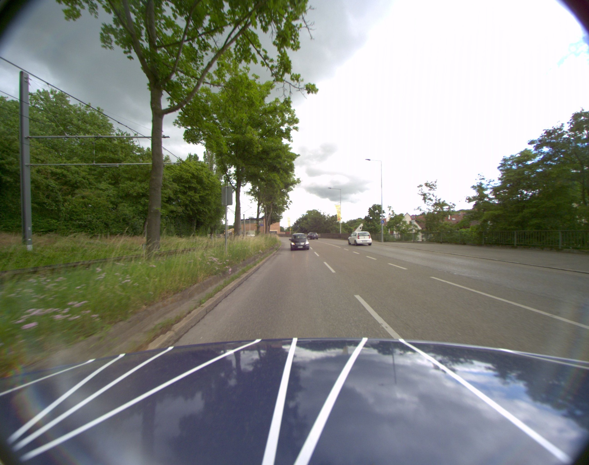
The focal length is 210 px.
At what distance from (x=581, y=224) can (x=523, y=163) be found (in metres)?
5.02

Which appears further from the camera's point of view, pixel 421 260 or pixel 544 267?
pixel 421 260

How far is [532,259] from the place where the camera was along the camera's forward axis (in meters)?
9.88

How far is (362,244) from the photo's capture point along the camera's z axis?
19.7 meters

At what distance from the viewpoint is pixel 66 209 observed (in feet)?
52.3

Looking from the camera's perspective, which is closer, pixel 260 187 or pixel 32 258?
pixel 32 258

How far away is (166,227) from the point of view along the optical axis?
93.9 ft

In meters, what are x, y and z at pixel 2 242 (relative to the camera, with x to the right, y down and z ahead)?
(-17.29, 0.43, 12.20)

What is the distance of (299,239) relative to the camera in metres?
19.9

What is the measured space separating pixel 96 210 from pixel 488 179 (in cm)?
3516

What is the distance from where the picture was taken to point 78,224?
1669cm

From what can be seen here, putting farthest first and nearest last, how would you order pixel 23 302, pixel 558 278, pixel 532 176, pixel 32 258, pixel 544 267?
1. pixel 532 176
2. pixel 32 258
3. pixel 544 267
4. pixel 558 278
5. pixel 23 302

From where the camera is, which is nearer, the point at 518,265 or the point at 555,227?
the point at 518,265

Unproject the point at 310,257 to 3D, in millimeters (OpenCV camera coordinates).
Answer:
(1015, 1567, 14323)

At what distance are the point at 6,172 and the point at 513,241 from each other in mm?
32081

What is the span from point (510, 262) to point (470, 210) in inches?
570

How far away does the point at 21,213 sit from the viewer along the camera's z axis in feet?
45.5

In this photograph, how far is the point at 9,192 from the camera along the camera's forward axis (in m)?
12.9

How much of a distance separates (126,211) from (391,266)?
24259 mm

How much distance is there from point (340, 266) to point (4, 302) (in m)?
9.46

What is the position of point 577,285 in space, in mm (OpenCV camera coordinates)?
(7780, 1397, 5720)

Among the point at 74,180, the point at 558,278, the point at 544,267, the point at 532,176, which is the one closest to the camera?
the point at 558,278

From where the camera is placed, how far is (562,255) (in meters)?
10.9
